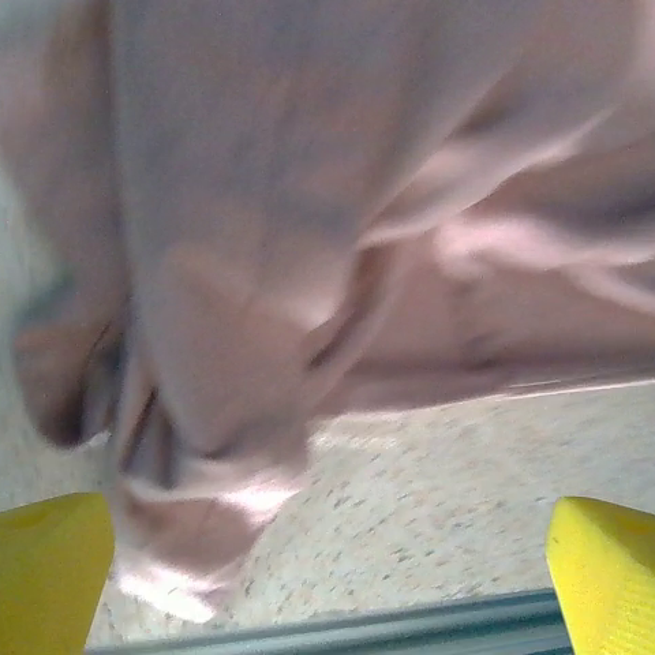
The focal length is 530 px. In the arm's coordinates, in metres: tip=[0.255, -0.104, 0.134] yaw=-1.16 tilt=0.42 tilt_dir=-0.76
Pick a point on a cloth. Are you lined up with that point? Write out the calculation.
Cloth: at (325, 208)
Spot straight below the gripper: (218, 343)
Offset right in the image ≈ 0.043 m
Offset up in the image ≈ 0.043 m
Image right, in the arm's axes = (cos(yaw), sin(yaw)) = (cos(-1.16), sin(-1.16)) = (0.399, -0.917)
Image up, in the arm's axes = (-sin(yaw), cos(yaw)) = (0.917, 0.399)
Move = offset right × image right + offset up × image up = 0.043 × (0.399, -0.917) + 0.043 × (0.917, 0.399) = (0.057, -0.022) m
New position = tip + move = (0.255, -0.104) + (0.057, -0.022) = (0.312, -0.126) m
Length of the move = √(0.057² + (-0.022)²) = 0.061 m
Lined up (within 0.02 m)? 0.061 ≥ 0.02, so no
